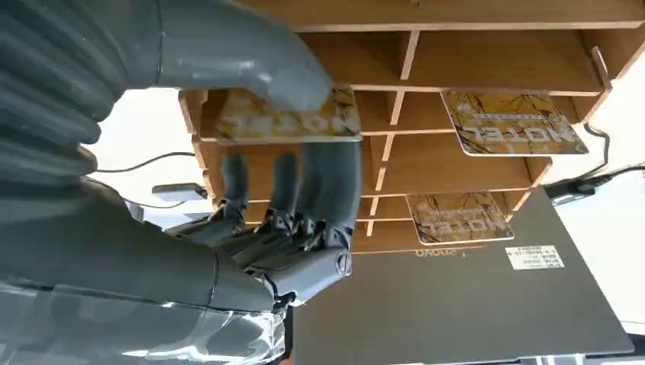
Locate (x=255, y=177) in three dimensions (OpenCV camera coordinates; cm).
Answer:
(-4.3, -0.5, 21.1)

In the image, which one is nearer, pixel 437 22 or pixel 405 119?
pixel 437 22

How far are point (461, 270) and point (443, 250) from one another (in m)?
0.030

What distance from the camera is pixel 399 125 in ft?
0.557

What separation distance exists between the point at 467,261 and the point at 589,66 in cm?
28.4

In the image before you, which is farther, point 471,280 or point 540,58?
point 471,280

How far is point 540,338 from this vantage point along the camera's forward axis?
0.345m

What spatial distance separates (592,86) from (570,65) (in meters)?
0.015

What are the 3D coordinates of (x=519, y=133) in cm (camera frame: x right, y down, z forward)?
(8.3, -2.2, 13.8)

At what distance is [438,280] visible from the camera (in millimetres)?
382

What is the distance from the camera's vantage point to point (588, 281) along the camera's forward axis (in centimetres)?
38.5

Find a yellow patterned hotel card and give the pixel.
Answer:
[289,115]

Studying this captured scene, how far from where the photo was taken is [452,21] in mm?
127

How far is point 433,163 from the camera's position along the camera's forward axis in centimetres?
21.0

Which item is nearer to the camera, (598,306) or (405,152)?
(405,152)

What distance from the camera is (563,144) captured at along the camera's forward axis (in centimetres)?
13.5

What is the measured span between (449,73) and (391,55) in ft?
0.095

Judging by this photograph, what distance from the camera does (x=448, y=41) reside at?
0.548ft
